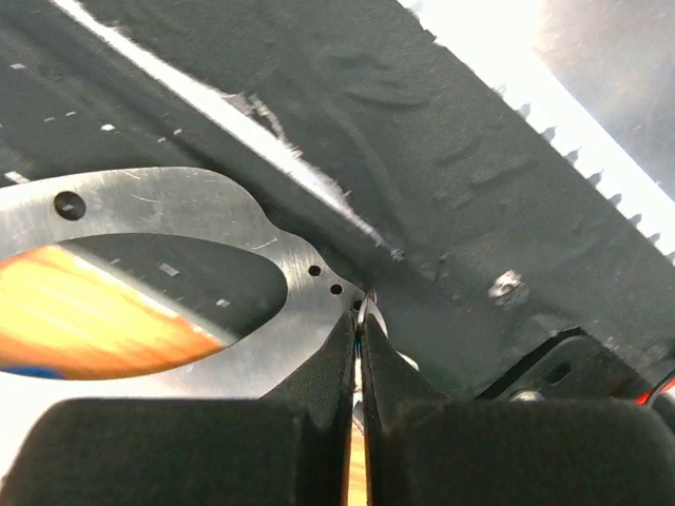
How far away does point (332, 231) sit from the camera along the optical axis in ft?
0.475

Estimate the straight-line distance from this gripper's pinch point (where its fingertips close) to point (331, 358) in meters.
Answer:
0.049

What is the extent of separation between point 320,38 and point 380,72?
0.059 feet

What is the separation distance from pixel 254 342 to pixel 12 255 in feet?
0.264

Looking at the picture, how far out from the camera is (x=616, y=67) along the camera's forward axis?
12.4cm

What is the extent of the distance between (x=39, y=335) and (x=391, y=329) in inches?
4.86

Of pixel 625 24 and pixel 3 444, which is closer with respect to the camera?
pixel 625 24

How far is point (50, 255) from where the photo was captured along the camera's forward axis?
15.0cm

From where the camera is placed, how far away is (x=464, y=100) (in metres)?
0.127

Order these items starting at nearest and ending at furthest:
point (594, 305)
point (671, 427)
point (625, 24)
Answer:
point (625, 24) < point (594, 305) < point (671, 427)

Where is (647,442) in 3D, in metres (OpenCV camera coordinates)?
(0.022, 0.014, 0.031)

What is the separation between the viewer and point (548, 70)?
125 mm

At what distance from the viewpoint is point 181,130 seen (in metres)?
0.133

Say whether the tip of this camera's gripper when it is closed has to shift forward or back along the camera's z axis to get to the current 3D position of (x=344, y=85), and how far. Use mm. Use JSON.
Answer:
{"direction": "back", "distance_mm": 23}

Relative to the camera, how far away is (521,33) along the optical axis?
0.121 m

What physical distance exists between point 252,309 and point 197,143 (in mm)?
58

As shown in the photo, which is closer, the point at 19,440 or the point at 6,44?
the point at 6,44

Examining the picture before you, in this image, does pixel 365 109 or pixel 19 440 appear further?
pixel 19 440

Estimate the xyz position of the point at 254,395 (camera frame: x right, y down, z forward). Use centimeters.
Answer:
(-3.1, 5.3, 17.1)

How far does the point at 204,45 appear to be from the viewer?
0.399 ft

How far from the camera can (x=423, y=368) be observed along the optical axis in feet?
0.553

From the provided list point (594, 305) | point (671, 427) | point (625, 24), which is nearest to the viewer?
point (625, 24)

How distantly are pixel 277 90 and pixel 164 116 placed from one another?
3.3cm

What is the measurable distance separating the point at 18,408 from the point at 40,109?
11.2cm

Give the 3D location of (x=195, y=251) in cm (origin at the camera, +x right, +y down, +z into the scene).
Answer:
(-4.6, 0.0, 15.0)

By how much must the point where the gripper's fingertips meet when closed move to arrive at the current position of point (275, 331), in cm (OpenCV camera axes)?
(-2.8, 0.7, 1.1)

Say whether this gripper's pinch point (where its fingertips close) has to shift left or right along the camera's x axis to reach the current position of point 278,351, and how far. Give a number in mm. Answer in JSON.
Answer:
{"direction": "left", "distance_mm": 28}
